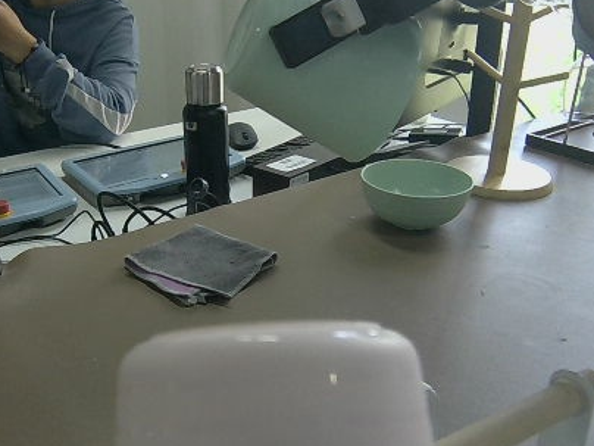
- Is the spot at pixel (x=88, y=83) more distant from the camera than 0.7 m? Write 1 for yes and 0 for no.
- 1
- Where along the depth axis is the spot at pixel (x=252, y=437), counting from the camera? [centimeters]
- Roughly 10.2 cm from the viewpoint.
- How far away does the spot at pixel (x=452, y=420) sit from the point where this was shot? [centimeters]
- About 52.7 cm.
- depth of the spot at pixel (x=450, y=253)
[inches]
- About 31.2 in.
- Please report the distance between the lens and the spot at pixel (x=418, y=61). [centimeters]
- Somewhere near 36.1 cm.
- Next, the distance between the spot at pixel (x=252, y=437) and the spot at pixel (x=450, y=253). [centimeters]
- 71.2 cm or so.
